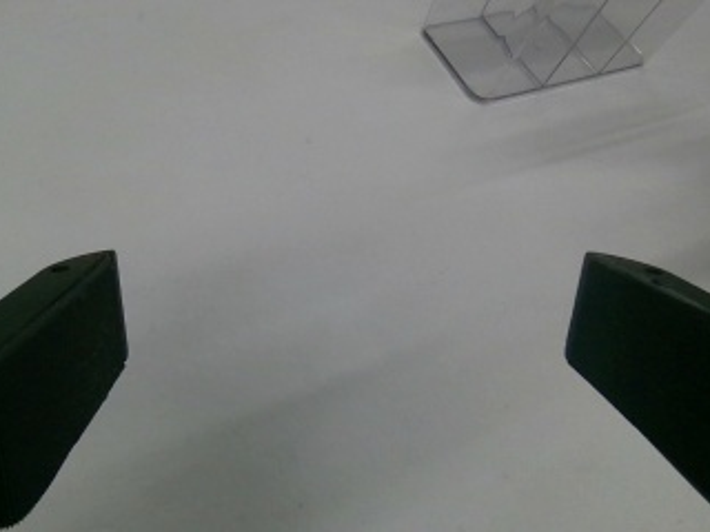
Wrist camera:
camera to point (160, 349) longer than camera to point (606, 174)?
Nope
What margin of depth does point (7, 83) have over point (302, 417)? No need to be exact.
0.03 m
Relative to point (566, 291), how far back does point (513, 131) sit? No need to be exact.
0.04 m
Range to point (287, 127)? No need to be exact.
0.21 m
